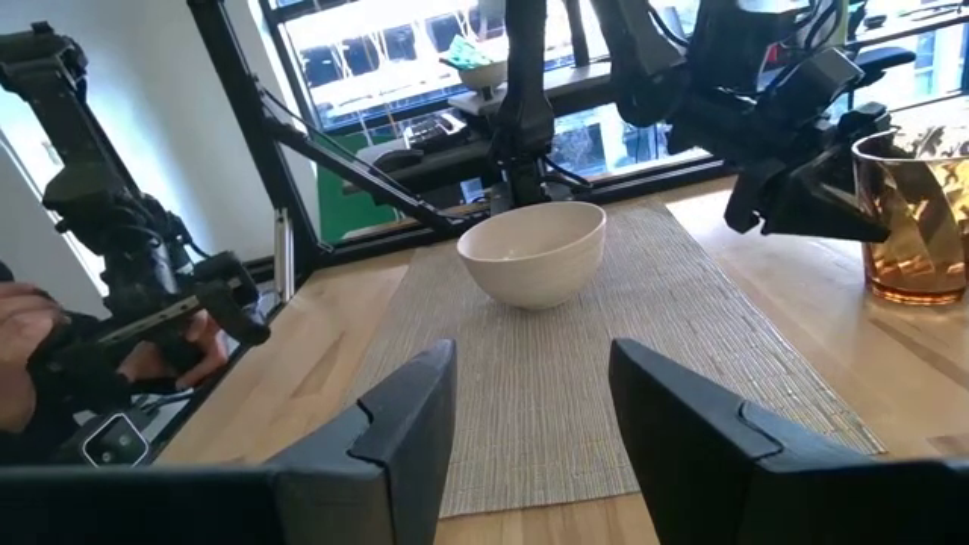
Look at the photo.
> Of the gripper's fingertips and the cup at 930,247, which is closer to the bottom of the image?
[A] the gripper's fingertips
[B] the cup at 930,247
A
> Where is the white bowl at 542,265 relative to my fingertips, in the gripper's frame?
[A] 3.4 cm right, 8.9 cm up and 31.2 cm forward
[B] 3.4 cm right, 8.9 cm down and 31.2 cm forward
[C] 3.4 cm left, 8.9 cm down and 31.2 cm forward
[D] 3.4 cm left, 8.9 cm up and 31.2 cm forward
B
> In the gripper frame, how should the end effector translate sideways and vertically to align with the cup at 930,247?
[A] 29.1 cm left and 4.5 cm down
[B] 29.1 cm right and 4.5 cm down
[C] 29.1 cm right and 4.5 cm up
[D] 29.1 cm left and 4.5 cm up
B
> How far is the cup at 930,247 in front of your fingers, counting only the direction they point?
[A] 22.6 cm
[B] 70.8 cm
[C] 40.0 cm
A
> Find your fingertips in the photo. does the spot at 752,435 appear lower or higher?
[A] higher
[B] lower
B
